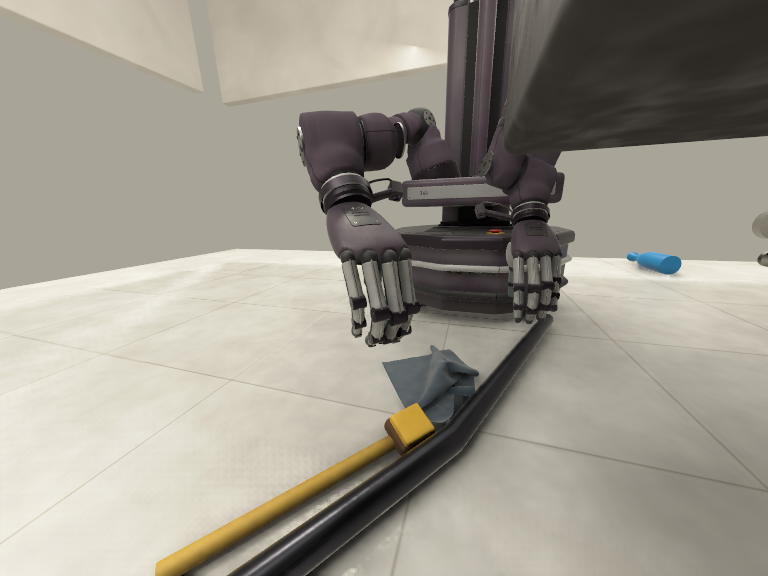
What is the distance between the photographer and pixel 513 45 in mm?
297

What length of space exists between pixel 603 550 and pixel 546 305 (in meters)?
0.281

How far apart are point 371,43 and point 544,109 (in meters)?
2.224

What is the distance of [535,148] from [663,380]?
0.538m

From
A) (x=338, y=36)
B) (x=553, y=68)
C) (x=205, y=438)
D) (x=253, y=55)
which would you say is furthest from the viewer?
(x=253, y=55)

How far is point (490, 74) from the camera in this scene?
2.848 ft

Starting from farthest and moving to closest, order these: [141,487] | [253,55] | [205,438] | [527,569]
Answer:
[253,55] > [205,438] > [141,487] > [527,569]

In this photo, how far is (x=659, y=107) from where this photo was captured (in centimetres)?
18.9

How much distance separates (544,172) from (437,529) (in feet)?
1.881

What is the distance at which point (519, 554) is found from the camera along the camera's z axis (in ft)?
0.878

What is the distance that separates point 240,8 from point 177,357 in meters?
2.671

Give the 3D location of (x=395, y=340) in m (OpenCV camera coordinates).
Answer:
(0.012, 0.057, 0.297)

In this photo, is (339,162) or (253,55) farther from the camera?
(253,55)

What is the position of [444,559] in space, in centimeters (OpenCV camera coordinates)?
(5.9, 26.3, 26.5)

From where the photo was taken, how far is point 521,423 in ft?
1.408

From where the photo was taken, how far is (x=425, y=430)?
37.9 centimetres

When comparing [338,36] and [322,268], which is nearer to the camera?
[322,268]

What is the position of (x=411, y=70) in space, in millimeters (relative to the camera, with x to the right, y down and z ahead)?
(180, -1427, 1798)

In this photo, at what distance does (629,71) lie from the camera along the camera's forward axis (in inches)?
5.37

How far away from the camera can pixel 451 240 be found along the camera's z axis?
0.741m

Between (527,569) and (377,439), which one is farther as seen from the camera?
(377,439)

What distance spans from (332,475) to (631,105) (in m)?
0.444

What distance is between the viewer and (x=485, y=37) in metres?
0.839
